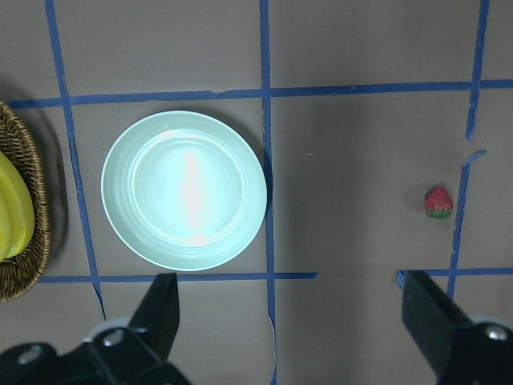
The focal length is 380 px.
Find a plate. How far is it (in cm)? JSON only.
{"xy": [184, 192], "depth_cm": 46.7}
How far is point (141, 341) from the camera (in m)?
0.104
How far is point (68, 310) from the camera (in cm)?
52.5
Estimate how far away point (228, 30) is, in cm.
41.8
